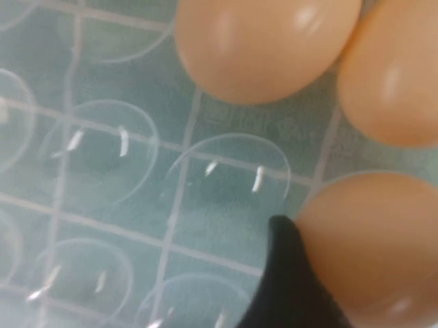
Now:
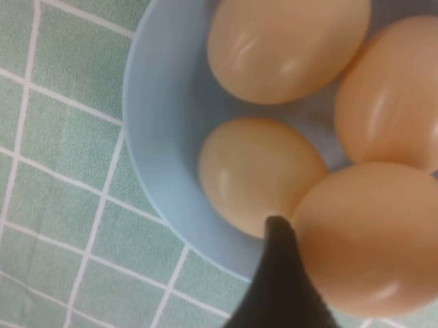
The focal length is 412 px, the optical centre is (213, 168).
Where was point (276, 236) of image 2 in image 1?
on the gripper
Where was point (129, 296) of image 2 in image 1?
out of view
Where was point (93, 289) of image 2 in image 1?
out of view
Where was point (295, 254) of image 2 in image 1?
on the gripper
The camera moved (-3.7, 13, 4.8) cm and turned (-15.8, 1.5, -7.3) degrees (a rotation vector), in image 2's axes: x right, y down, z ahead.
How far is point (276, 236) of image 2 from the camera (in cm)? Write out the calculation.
Match in image 1: it moves with the camera, so can't triangulate
Depth by eye ≈ 9.9 cm
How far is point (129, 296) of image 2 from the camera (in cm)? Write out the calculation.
Match in image 1: out of view, so can't triangulate
Depth by eye ≈ 23.2 cm
